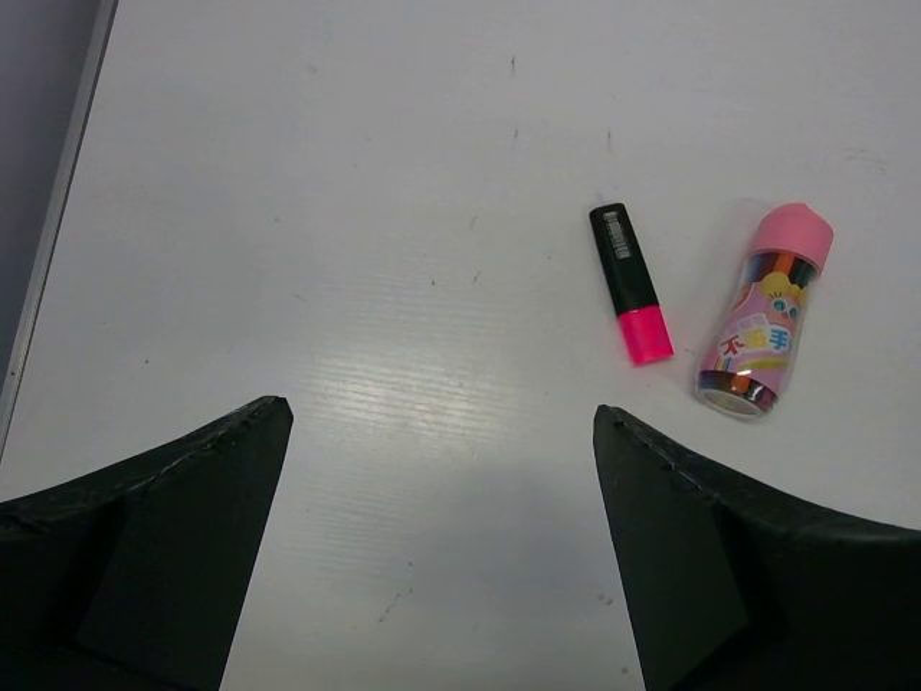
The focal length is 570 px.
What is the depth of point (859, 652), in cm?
5.5
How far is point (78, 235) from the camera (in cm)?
38.4
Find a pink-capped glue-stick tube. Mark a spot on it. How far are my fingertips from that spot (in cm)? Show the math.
Where the fingertips would meet: pixel (437, 414), depth ≈ 14.9 cm
Pink-capped glue-stick tube: pixel (743, 375), depth ≈ 31.0 cm
Ahead = object depth - fingertip depth = 31.0 - 14.9 = 16.1 cm
Right of the fingertips ≈ 16.2 cm
Down from the fingertips ≈ -0.3 cm
Total distance = √(ahead² + right² + down²) = √(16.1² + 16.2² + (-0.3)²) = 22.8 cm
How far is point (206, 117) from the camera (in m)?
0.397
